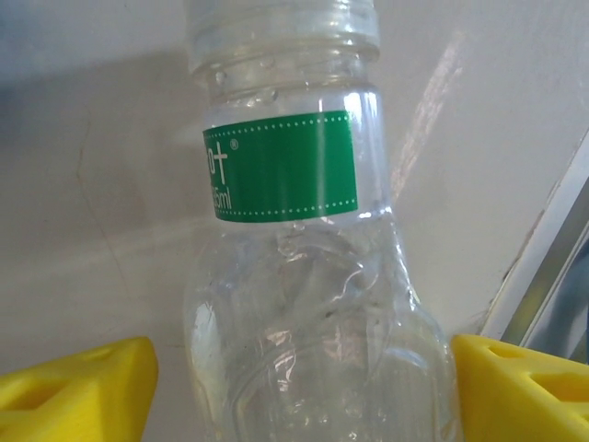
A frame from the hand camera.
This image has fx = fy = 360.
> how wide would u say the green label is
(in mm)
around 18 millimeters
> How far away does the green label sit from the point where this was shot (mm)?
around 64 millimeters
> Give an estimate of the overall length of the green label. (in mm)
around 29 millimeters
